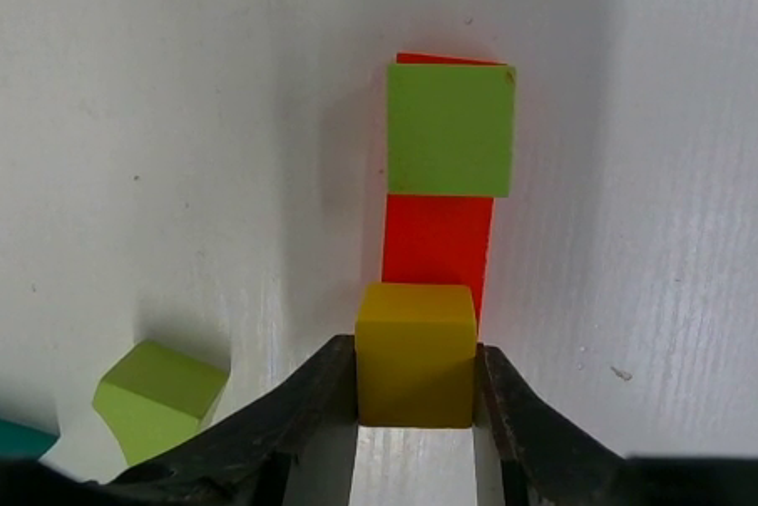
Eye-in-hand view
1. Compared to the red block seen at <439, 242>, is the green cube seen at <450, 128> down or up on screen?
Up
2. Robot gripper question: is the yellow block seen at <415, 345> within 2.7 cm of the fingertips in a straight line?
Yes
